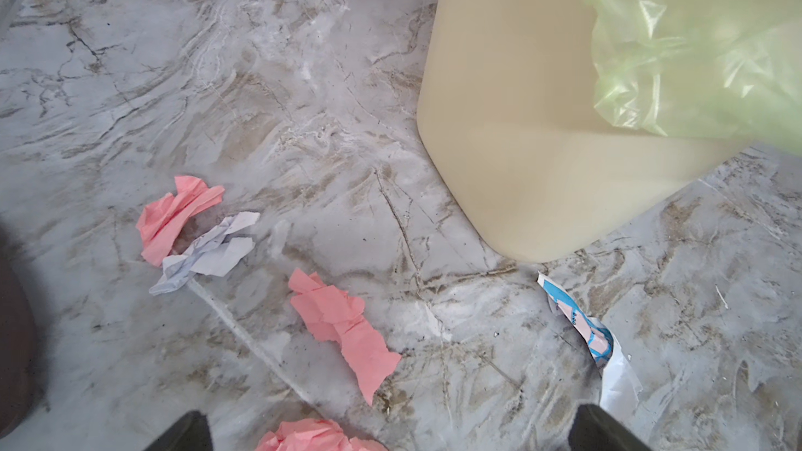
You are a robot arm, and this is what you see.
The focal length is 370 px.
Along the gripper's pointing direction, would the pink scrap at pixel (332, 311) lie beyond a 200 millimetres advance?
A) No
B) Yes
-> A
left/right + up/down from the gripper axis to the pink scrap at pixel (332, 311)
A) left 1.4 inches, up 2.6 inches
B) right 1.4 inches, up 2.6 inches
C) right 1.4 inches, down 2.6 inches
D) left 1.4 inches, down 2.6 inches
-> D
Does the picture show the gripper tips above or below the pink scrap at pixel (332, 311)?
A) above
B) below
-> B
